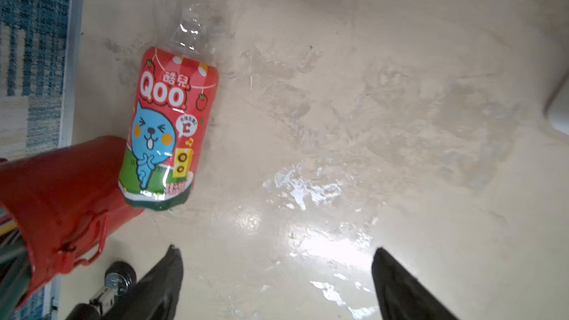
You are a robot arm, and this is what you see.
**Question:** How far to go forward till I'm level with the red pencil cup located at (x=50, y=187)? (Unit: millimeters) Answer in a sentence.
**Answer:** In the pointing direction, the distance still to close between the jaws and the red pencil cup located at (x=50, y=187) is 59 millimeters.

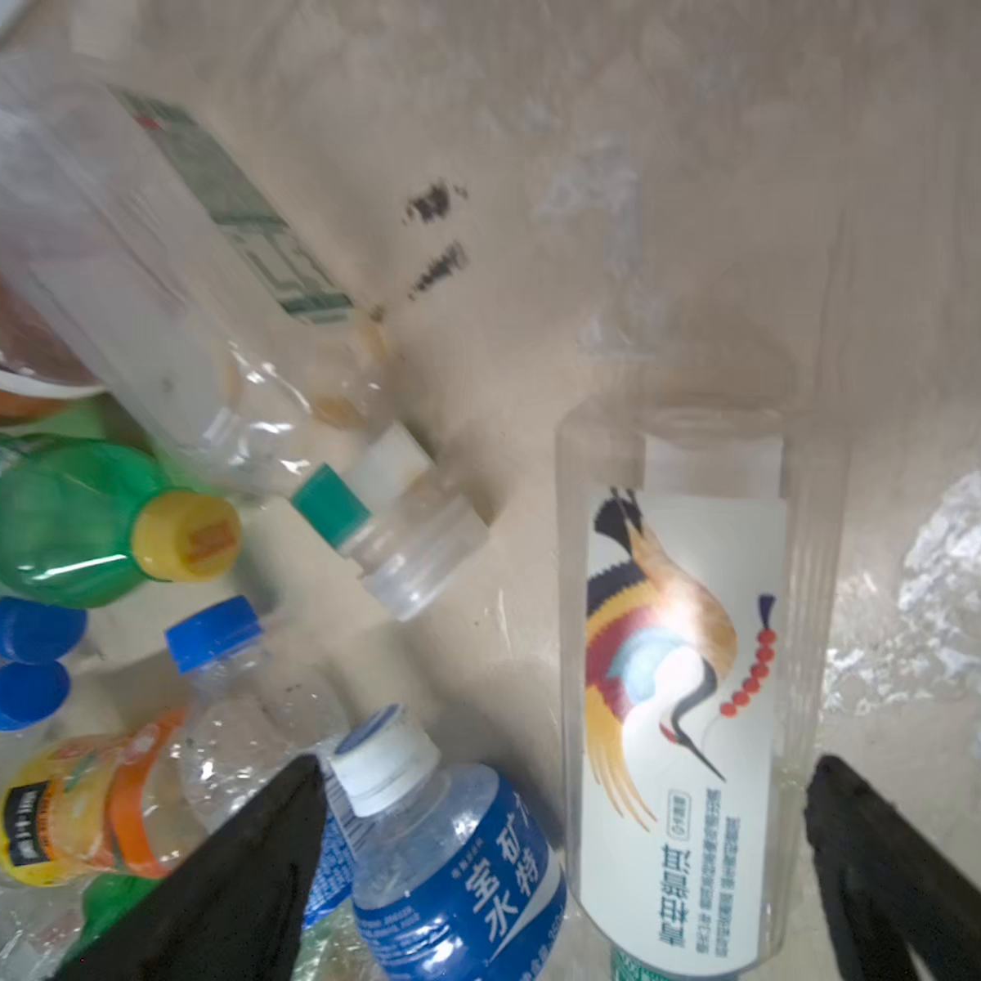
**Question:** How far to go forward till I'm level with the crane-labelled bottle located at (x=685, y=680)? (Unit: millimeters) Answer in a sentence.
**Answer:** In the pointing direction, the distance still to close between the jaws and the crane-labelled bottle located at (x=685, y=680) is 35 millimeters.

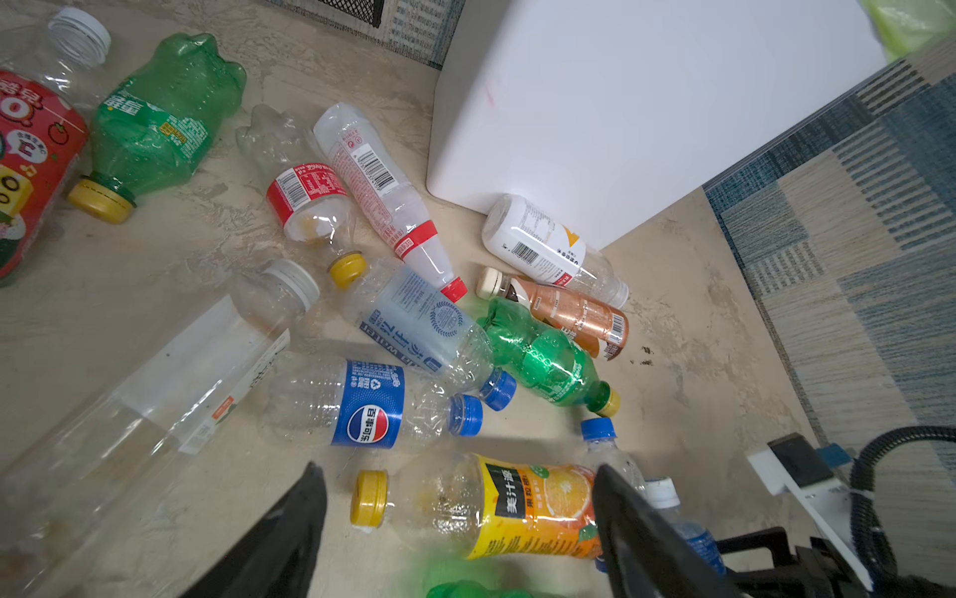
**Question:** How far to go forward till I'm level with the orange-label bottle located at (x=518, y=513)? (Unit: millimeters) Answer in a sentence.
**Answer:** In the pointing direction, the distance still to close between the jaws and the orange-label bottle located at (x=518, y=513) is 79 millimeters.

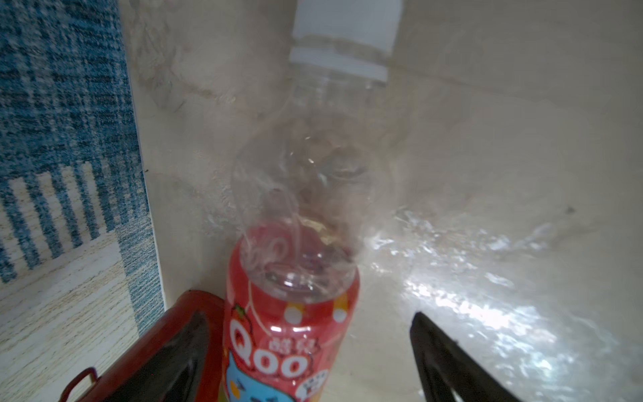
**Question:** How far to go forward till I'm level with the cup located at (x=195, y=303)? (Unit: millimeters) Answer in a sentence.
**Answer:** In the pointing direction, the distance still to close between the jaws and the cup located at (x=195, y=303) is 63 millimeters.

